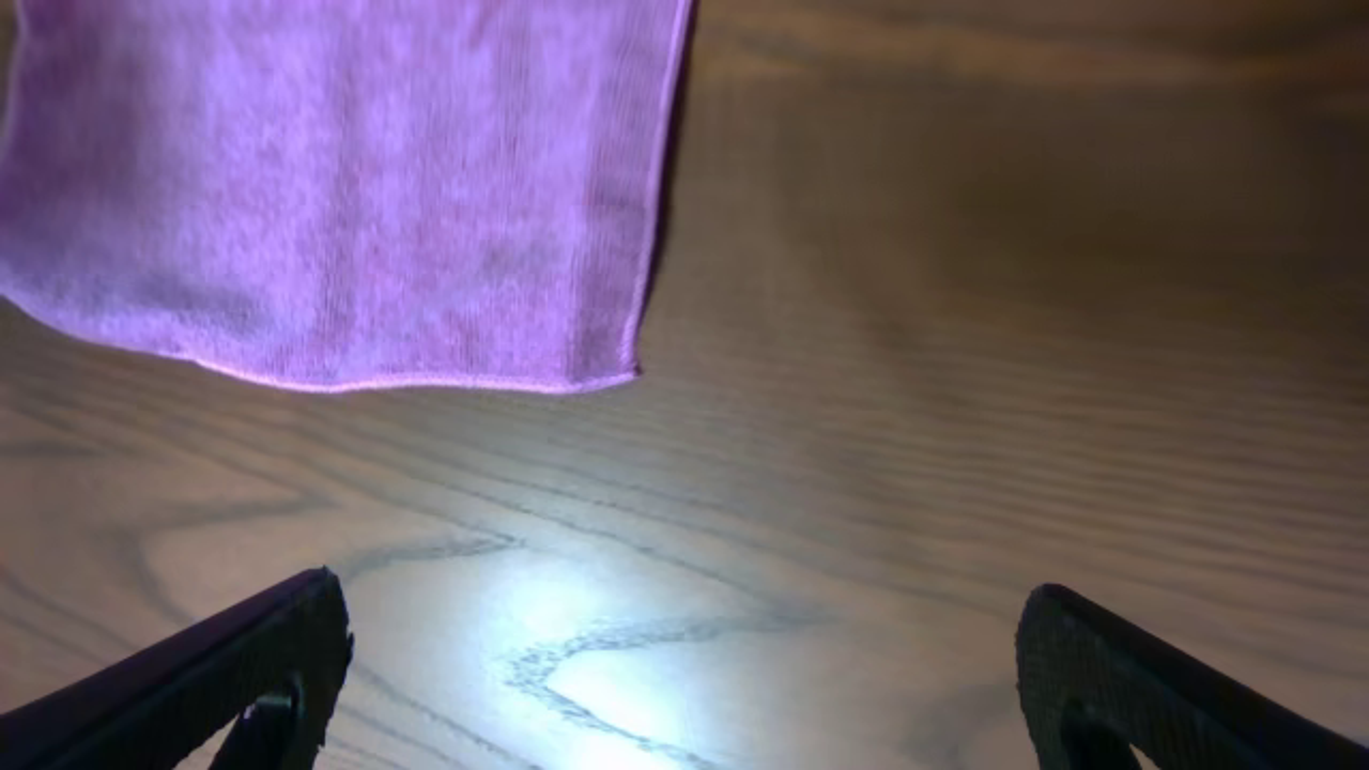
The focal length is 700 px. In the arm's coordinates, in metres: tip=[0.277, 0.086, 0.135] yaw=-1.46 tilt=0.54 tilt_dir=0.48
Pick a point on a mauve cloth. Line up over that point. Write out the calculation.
Mauve cloth: pixel (330, 185)
Where the gripper would land: (769, 515)
Error right in the image ≈ -0.173 m
Error up in the image ≈ 0.125 m
Image right, in the arm's axes = (cos(yaw), sin(yaw)) = (cos(-1.46), sin(-1.46)) = (0.111, -0.994)
Image up, in the arm's axes = (-sin(yaw), cos(yaw)) = (0.994, 0.111)
Move = error right × image right + error up × image up = -0.173 × (0.111, -0.994) + 0.125 × (0.994, 0.111) = (0.105, 0.186) m
New position = tip + move = (0.277, 0.086) + (0.105, 0.186) = (0.382, 0.272) m
Length of the move = √(0.105² + 0.186²) = 0.214 m
Lined up before the move (within 0.02 m)? 0.214 ≥ 0.02, so no
